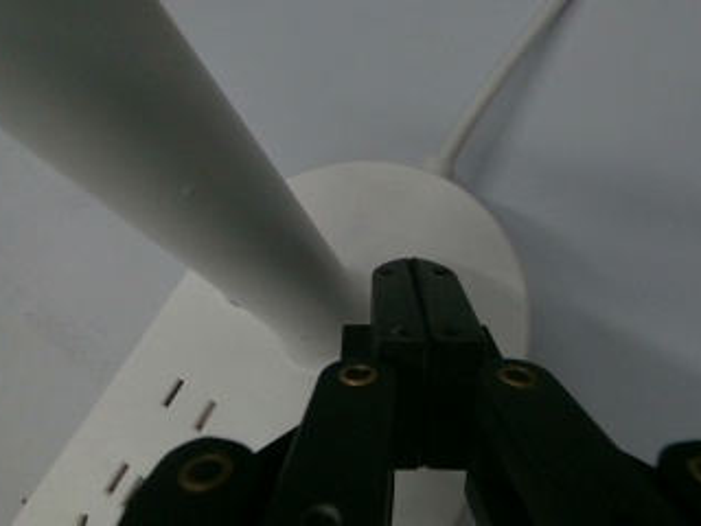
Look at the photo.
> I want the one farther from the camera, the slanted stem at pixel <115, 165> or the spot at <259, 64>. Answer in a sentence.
The farther one is the spot at <259, 64>.
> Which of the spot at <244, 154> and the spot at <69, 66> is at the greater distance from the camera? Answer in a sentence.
The spot at <244, 154> sits farther back.
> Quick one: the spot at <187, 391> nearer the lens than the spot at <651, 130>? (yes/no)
yes
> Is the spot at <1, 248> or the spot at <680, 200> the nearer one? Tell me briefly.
Looks like the spot at <680, 200>.
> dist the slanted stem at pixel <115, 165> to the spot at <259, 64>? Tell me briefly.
19.0 centimeters
